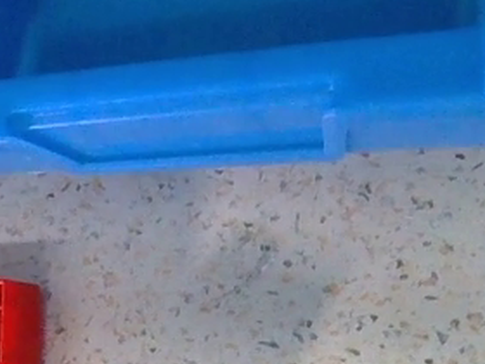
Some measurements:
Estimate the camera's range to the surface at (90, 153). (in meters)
0.176 meters
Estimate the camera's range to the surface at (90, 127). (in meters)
0.156 meters
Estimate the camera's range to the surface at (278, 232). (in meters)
0.191 meters
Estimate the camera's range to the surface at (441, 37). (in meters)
0.135 meters
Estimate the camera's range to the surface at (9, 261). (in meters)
0.209 meters
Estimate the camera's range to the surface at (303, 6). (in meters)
0.200 meters
